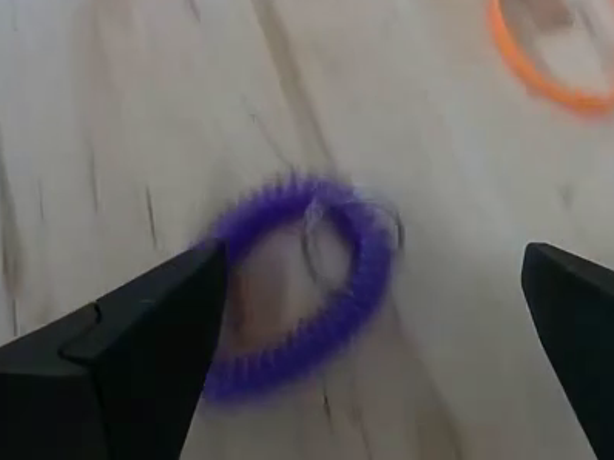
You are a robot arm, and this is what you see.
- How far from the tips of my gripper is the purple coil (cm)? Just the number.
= 3.5
